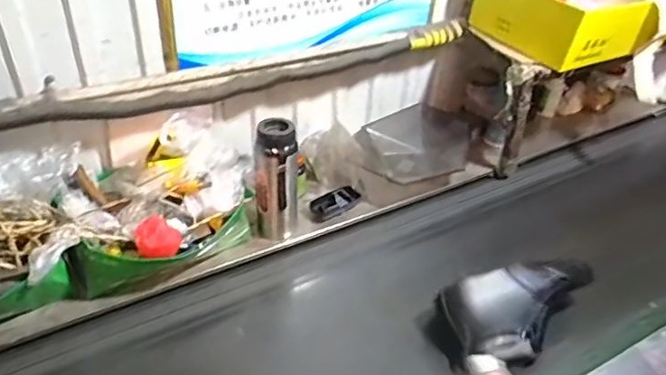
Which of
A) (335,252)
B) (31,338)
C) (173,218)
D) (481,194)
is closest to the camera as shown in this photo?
(31,338)

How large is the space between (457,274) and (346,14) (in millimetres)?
577

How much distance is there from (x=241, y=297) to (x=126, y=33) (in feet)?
1.621

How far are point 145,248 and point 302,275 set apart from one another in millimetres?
316

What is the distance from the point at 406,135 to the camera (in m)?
1.328

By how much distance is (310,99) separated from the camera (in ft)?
3.902

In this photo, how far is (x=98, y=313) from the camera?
0.873 metres

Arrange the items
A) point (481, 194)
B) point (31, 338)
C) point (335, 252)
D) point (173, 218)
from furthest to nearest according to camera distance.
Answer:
point (481, 194)
point (335, 252)
point (173, 218)
point (31, 338)

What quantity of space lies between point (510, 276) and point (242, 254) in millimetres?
466

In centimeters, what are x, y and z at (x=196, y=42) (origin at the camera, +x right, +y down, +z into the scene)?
(-24.3, -25.2, 97.4)

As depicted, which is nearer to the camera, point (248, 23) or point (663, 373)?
point (663, 373)

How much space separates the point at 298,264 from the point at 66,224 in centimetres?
42.6

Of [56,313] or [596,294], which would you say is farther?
[596,294]

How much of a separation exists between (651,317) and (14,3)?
1171mm

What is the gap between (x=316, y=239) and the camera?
3.558 feet

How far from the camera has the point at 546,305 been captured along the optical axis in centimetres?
89.9

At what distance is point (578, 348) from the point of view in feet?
3.625

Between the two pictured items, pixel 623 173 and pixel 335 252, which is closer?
pixel 335 252

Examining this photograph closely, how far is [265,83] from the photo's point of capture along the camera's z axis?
1098 mm

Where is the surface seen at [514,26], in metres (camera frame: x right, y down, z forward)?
(0.347, -0.308, 1.124)

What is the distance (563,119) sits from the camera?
53.76 inches

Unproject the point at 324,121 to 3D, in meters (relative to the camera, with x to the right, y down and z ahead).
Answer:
(-0.022, -0.142, 1.229)

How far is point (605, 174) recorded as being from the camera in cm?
127.9
